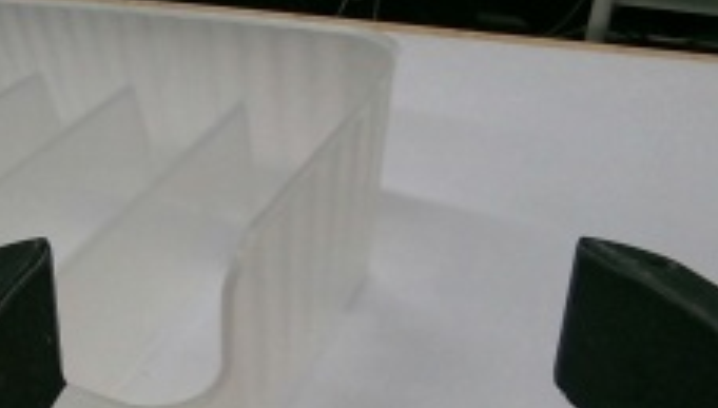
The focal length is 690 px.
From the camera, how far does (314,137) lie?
258mm

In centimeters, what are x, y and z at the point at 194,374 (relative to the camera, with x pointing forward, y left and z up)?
(23.0, 5.7, -5.9)

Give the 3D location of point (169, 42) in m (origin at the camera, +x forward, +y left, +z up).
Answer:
(0.268, 0.075, 0.064)

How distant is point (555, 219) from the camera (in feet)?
0.99

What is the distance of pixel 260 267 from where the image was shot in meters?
0.16

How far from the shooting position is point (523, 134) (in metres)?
0.36

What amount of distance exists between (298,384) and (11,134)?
0.538 ft

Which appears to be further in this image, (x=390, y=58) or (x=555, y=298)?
(x=555, y=298)

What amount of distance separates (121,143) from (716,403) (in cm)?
24.3

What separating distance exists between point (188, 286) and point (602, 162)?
20.0cm

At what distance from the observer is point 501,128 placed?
365 millimetres

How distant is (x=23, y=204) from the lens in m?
0.23

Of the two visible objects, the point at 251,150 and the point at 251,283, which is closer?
the point at 251,283

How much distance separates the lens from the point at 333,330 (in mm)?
248

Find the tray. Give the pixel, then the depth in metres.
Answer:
(55, 191), 0.243 metres

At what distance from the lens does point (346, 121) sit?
192 mm

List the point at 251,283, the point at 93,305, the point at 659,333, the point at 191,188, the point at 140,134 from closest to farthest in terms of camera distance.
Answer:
the point at 659,333 → the point at 251,283 → the point at 93,305 → the point at 191,188 → the point at 140,134

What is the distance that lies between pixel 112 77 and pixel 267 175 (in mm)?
81
